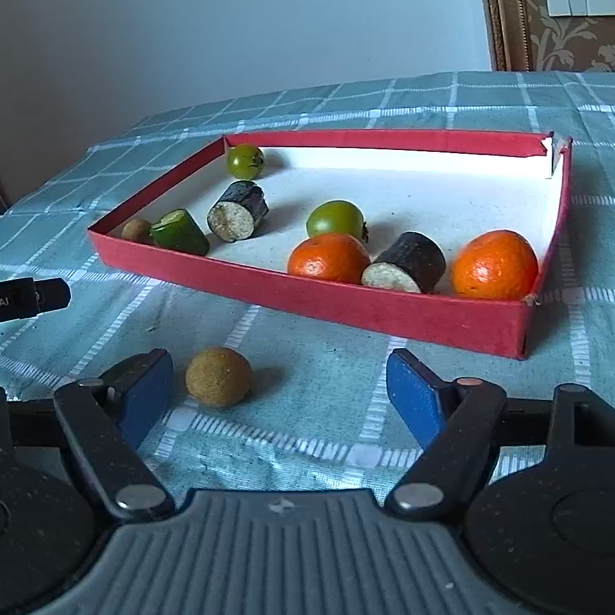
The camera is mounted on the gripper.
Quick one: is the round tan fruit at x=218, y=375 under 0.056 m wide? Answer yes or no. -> yes
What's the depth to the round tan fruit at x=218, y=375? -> roughly 20.9 cm
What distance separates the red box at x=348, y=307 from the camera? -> roughly 23.2 cm
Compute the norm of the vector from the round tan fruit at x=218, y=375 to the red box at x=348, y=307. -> roughly 7.2 cm
